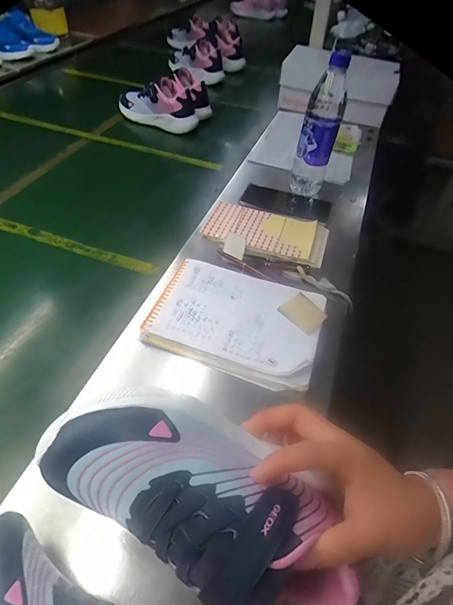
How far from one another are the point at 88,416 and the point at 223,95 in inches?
42.29

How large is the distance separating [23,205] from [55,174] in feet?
0.414

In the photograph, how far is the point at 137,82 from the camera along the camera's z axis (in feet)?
3.566

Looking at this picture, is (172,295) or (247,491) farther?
(172,295)

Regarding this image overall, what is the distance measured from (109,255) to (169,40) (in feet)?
3.578

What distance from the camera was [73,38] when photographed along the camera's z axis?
1.249 m

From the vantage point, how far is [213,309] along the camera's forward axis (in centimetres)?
48.3

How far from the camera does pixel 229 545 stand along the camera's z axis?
0.209m

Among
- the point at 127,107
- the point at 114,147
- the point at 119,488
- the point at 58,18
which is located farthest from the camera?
the point at 58,18

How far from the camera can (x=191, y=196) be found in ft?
2.553

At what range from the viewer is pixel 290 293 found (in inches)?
20.00

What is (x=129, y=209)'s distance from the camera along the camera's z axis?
2.864ft

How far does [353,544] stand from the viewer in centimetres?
22.6

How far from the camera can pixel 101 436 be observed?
22.9 cm

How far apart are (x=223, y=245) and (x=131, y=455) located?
0.402 meters

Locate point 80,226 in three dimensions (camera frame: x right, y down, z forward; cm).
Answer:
(-36.9, -19.1, 93.1)

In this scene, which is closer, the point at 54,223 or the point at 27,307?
the point at 27,307

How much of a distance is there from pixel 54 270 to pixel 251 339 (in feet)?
1.094

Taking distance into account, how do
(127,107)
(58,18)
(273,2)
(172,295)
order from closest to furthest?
(172,295) → (127,107) → (58,18) → (273,2)

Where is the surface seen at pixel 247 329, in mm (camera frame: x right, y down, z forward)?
(26, 34, 466)

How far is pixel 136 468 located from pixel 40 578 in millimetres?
110

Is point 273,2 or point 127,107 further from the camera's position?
point 273,2

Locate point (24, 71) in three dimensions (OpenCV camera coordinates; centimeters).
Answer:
(-55.9, -63.8, 102.2)
